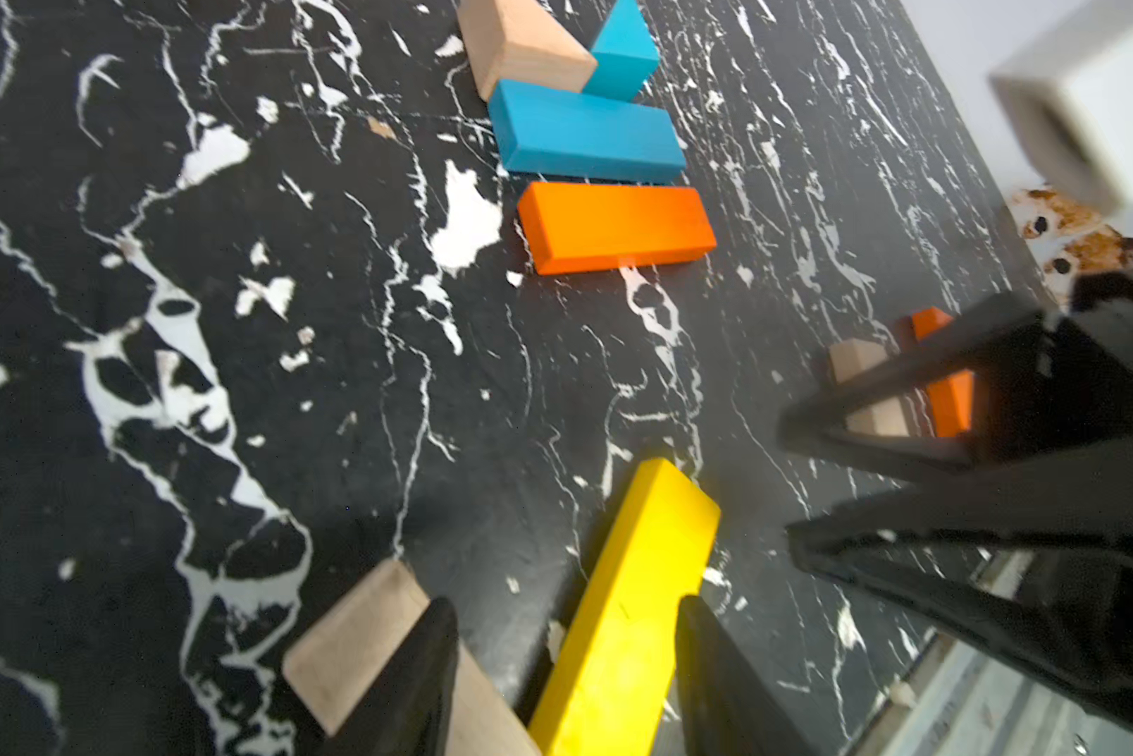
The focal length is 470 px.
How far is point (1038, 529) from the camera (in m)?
0.09
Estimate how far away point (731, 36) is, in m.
0.32
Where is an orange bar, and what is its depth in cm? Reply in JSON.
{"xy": [595, 227], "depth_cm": 18.0}
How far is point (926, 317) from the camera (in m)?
0.31
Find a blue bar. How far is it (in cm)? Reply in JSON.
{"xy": [562, 132], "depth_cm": 18.7}
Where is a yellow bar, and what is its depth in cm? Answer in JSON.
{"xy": [595, 721], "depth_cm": 11.6}
